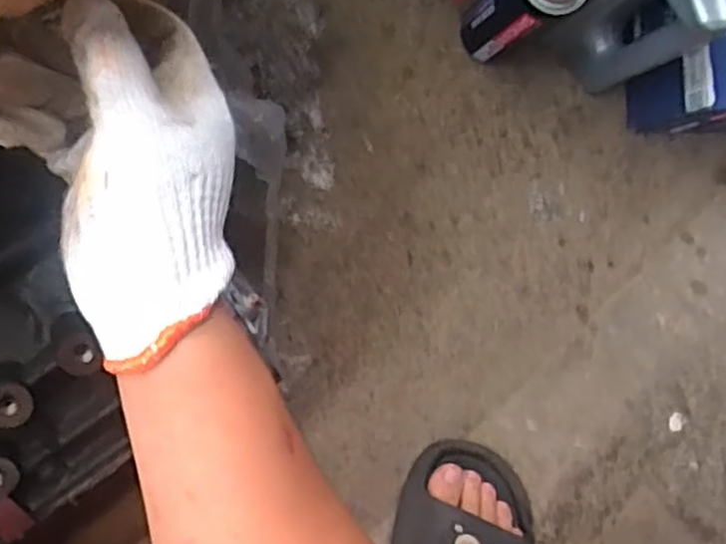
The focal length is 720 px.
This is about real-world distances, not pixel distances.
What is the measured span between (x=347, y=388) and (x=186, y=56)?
41.4 centimetres

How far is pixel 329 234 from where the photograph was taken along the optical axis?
65.8 centimetres

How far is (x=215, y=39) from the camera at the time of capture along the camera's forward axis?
541mm

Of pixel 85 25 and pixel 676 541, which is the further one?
pixel 676 541

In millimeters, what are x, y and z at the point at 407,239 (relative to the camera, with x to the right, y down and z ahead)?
(41, -30, 668)

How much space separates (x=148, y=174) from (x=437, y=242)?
1.435 feet

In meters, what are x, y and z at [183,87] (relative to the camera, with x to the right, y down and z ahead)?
(-0.077, -0.080, 0.305)

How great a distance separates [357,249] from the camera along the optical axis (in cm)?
66.4

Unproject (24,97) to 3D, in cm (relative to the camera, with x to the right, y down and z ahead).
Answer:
(-13.9, -7.2, 28.8)

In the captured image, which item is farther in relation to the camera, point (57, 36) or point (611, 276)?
point (611, 276)

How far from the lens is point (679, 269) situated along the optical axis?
710mm

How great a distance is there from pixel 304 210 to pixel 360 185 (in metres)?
0.06

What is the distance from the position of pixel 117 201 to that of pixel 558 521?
52.9 cm

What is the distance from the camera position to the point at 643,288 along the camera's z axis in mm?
715

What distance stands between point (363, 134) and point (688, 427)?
40.0 cm

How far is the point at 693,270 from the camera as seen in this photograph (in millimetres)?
706

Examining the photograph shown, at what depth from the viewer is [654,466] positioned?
2.220 feet

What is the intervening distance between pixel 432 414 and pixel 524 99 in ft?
1.02

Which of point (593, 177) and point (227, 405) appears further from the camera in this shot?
point (593, 177)

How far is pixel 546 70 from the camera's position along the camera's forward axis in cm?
69.5

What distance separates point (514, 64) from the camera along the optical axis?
0.69 metres
